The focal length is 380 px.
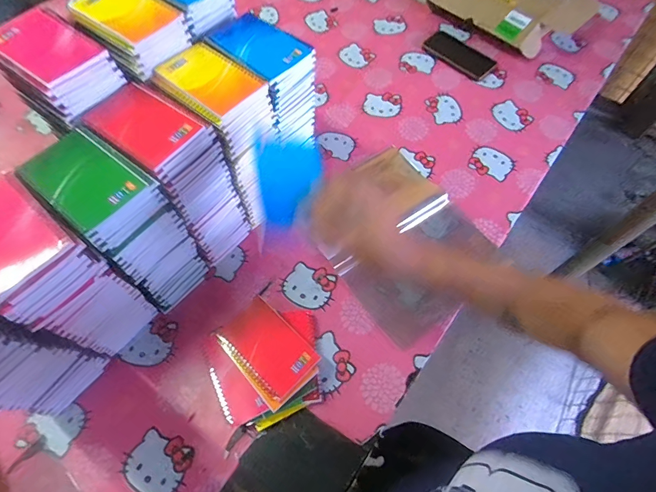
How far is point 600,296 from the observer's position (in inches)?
17.02

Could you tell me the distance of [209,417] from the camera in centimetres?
53.3

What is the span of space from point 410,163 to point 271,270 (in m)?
0.343

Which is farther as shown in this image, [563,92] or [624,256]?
[624,256]

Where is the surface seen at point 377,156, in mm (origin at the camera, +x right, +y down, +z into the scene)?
(97, -176, 755)

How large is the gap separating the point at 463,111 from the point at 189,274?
647mm

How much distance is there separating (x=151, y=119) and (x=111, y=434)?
42.3cm

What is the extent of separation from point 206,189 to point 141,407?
322mm

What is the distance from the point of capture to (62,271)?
393mm

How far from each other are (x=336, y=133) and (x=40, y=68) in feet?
1.596

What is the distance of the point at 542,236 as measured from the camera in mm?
1820

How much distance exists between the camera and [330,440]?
0.526 metres

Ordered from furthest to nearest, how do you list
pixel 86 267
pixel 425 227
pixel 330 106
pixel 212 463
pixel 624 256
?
pixel 624 256, pixel 330 106, pixel 425 227, pixel 212 463, pixel 86 267

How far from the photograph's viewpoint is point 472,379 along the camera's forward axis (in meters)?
1.442

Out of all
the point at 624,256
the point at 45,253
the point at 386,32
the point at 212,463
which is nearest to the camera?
the point at 45,253

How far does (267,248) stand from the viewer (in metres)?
0.663

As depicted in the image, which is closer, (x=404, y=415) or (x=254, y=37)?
(x=254, y=37)

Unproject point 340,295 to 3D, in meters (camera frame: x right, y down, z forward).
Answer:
(0.020, 0.081, 0.624)

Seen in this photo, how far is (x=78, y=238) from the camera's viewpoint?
0.394 metres

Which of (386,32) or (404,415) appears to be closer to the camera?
(386,32)

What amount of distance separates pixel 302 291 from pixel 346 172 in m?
0.257

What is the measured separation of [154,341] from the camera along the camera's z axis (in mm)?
584

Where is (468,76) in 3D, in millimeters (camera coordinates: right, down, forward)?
(315, -379, 861)
